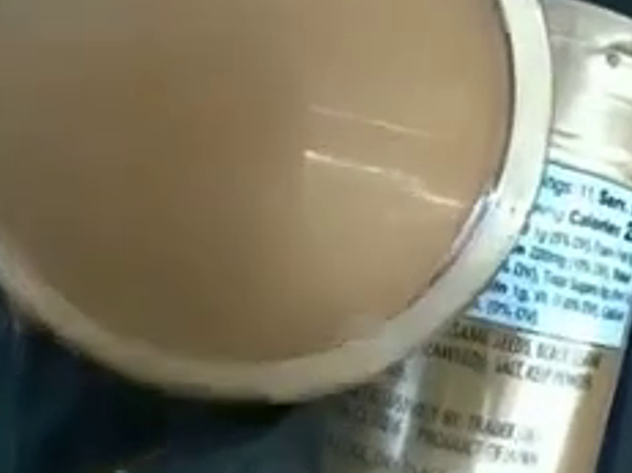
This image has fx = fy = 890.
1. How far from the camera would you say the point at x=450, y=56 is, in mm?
approximately 86 mm
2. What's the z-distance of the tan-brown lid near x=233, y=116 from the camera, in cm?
approximately 8.6 cm
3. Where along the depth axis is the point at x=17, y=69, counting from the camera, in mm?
approximately 85 mm
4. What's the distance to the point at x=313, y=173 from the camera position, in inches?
approximately 3.4 in
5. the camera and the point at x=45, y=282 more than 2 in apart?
yes
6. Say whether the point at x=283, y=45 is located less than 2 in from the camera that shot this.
no
